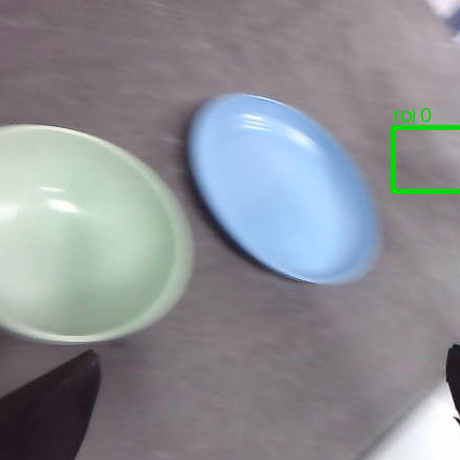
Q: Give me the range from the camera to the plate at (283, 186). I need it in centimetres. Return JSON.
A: {"result_cm": 46.0}
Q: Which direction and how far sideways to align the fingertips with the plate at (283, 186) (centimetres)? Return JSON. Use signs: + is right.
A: {"right_cm": 0.7}
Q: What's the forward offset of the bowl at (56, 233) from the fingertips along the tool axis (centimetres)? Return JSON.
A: {"result_cm": 19.3}
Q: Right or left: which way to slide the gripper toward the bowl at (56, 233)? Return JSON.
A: {"result": "left"}
